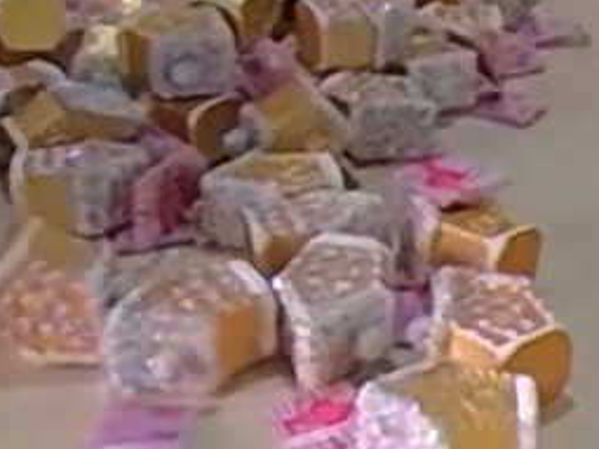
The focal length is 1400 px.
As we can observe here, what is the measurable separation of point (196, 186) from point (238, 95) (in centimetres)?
12.0

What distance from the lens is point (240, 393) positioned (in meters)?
0.793

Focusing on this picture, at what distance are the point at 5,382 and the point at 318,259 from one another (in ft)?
0.624

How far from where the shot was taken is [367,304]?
0.785 meters

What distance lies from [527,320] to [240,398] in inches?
6.46

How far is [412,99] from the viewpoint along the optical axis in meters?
1.050

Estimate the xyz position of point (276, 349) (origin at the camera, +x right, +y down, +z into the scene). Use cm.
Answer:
(-1.3, 7.1, 81.2)

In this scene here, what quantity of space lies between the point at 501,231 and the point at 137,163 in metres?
0.265

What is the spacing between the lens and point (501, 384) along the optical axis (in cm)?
70.1

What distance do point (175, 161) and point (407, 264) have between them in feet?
0.614

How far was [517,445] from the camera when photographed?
0.682m

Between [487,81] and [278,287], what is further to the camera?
[487,81]

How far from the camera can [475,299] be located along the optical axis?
780 mm

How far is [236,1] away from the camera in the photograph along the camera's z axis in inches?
43.53

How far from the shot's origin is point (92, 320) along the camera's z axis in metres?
0.813

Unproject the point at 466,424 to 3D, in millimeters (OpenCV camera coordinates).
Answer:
(81, 97, 683)

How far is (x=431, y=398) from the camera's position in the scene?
70.4 cm

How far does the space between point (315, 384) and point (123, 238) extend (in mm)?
234

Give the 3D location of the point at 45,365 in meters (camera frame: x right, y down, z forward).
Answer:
(-0.144, 0.080, 0.828)

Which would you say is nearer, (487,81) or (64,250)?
(64,250)
